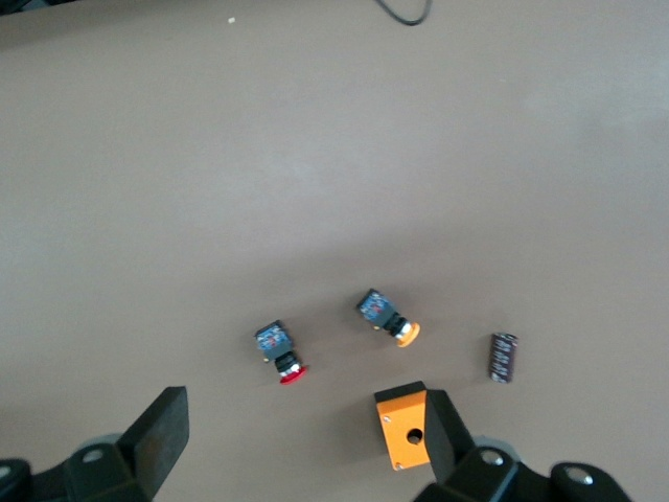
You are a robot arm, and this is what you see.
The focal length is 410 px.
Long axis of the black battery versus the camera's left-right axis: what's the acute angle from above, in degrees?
85
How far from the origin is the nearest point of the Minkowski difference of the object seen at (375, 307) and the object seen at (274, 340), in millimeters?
94
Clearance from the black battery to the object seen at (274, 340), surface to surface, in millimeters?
251
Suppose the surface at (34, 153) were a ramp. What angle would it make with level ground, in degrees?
0
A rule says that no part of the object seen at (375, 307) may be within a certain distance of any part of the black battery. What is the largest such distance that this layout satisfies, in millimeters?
109
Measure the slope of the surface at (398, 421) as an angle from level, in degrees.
4
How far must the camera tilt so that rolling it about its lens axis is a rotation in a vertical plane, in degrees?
83
